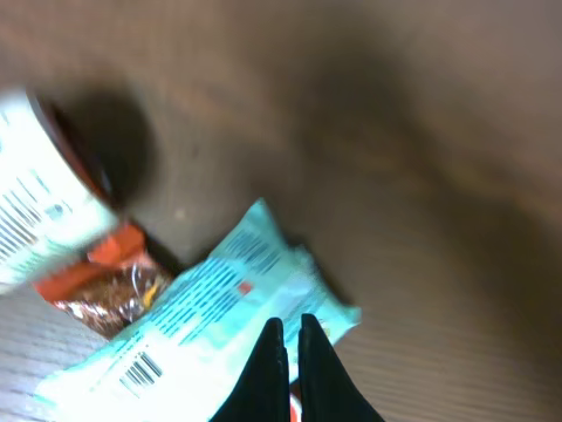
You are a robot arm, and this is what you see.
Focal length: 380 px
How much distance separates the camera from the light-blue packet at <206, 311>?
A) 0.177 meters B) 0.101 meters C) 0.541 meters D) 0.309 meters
A) 0.177 meters
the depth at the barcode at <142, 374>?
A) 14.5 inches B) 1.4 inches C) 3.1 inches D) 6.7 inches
D) 6.7 inches
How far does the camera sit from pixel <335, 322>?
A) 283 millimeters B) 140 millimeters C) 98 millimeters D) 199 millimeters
D) 199 millimeters
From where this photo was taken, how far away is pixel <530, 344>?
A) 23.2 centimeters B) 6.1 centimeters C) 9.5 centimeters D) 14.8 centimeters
A) 23.2 centimeters
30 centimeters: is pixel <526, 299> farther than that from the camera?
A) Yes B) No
B) No
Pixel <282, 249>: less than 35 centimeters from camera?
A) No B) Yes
B) Yes
